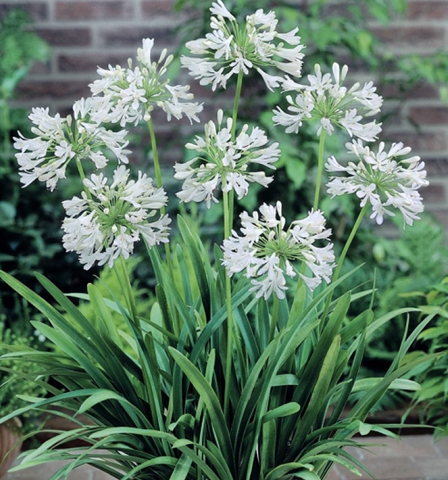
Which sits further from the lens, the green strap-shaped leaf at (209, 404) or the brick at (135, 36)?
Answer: the brick
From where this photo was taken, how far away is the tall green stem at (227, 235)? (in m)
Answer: 1.70 metres
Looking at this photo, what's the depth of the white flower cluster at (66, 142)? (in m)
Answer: 1.68 metres
